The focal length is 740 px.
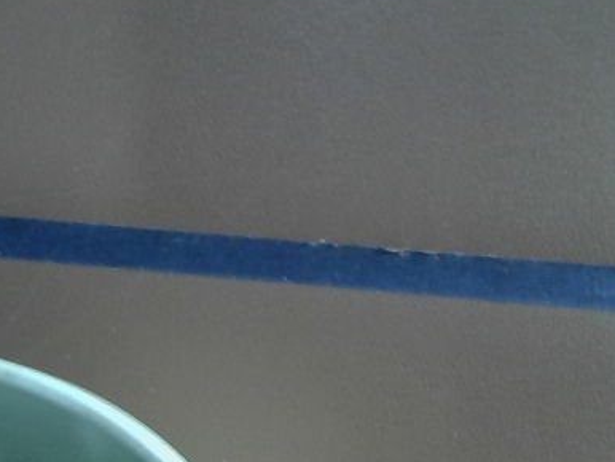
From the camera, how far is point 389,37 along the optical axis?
0.578ft

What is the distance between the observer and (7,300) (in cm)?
16.9

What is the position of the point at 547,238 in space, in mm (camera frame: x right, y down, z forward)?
(54, 2, 173)

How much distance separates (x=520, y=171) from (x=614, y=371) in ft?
0.165

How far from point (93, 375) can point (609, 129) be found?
5.18 inches

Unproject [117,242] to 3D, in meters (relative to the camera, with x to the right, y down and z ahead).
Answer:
(-0.045, 0.003, 0.171)

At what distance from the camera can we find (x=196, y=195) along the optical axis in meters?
0.172

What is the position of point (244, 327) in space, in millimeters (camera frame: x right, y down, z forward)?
(-15, 22, 170)

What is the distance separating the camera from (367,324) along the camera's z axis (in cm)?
17.0

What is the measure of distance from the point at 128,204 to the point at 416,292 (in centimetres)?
7.0

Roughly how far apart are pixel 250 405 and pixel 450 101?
0.275ft

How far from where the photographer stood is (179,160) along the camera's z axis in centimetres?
17.3

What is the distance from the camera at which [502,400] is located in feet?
0.556

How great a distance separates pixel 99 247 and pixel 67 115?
3.2 centimetres

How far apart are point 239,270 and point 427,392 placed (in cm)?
5.2

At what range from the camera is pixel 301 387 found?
0.169m

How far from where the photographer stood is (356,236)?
0.172 m

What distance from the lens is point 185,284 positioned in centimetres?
17.0
